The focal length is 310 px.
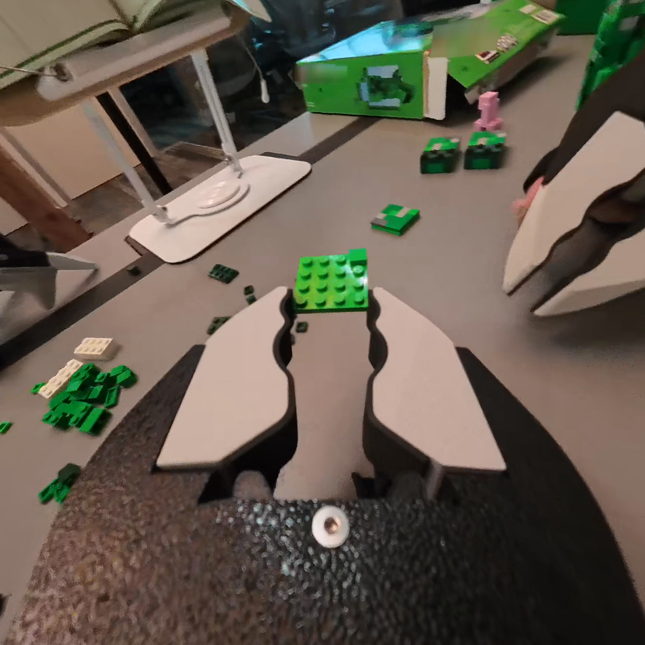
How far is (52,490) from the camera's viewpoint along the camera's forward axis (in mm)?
193

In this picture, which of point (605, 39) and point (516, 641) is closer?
point (516, 641)

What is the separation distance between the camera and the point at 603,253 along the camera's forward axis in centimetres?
13.8

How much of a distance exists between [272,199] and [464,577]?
389 mm

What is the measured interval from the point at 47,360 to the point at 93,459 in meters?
0.30

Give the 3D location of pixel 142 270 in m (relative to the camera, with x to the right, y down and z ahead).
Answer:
(-0.202, -0.061, 0.346)

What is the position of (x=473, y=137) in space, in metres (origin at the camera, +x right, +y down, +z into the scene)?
(0.158, -0.195, 0.313)

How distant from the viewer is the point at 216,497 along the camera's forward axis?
0.07 meters

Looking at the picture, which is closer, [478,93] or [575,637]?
[575,637]

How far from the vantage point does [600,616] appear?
0.147ft

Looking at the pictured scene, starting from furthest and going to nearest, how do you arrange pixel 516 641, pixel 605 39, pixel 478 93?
pixel 478 93, pixel 605 39, pixel 516 641

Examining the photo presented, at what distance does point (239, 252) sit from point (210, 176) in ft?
0.80

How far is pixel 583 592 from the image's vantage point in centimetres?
4.7

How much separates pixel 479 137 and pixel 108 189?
11.600 ft

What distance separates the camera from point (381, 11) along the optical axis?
9.739ft

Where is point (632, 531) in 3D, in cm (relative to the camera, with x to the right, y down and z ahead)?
(11.9, 7.9, 11.9)

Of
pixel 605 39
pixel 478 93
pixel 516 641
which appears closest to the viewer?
pixel 516 641

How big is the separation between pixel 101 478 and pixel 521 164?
37.3 centimetres

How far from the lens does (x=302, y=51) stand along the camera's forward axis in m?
2.87

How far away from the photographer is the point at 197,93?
3003 mm

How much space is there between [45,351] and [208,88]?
13.61 inches

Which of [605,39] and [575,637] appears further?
[605,39]

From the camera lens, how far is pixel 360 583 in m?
0.04
